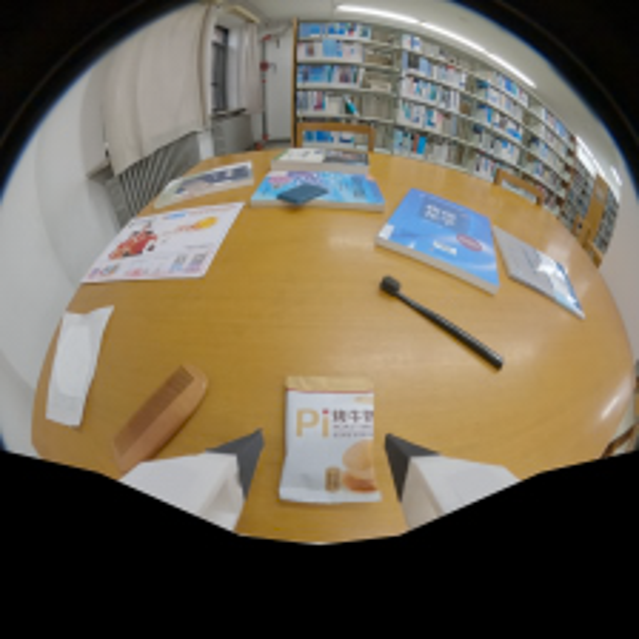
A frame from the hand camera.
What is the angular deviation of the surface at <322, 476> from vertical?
83 deg
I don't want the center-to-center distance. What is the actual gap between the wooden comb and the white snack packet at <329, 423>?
73 mm
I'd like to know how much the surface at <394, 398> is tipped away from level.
0 deg
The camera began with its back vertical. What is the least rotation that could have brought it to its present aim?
52 deg
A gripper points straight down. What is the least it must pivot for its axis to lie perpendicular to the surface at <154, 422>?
2 deg
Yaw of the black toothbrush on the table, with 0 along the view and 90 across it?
50 deg
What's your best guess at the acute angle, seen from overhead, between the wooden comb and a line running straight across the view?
52 deg
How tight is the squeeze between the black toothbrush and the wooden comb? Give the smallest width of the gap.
207 mm
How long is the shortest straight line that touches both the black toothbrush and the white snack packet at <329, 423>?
108 mm
